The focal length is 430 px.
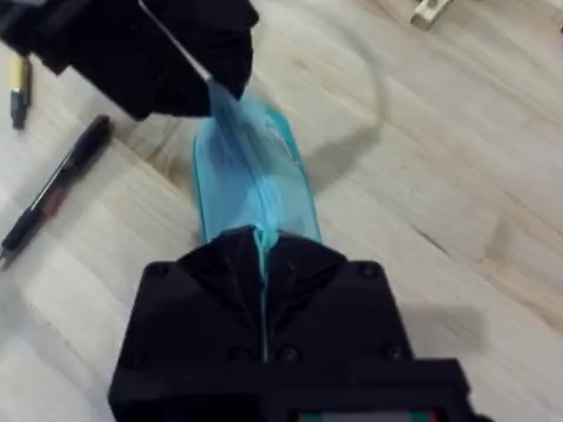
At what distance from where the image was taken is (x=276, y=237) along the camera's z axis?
192 millimetres

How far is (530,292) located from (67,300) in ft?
1.108

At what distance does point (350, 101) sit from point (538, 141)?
0.148 metres

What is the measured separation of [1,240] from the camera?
32.8cm

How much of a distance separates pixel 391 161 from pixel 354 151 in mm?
29

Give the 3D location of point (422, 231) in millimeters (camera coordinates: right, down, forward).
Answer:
(105, 15, 326)

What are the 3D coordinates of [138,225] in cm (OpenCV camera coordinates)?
(-11.1, 1.1, 33.0)

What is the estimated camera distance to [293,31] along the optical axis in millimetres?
368

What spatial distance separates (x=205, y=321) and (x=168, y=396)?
0.110ft

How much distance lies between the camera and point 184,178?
338 mm

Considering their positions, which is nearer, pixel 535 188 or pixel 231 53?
pixel 231 53

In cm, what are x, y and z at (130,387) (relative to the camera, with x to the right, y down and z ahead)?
(-4.1, 4.8, 11.5)

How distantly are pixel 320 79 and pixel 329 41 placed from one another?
0.120ft

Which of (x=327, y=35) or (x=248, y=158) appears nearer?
(x=248, y=158)

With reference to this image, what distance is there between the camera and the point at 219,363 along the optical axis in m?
0.122

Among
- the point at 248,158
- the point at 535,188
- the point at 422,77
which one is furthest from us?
the point at 422,77

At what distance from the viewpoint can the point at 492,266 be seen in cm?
31.9

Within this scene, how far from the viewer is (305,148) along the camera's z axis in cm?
34.3

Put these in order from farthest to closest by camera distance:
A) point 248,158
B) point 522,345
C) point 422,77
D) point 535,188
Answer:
1. point 422,77
2. point 535,188
3. point 522,345
4. point 248,158

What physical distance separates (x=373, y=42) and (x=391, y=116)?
0.069 meters

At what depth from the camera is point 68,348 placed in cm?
30.8

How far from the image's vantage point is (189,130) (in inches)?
13.71

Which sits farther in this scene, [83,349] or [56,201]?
[56,201]
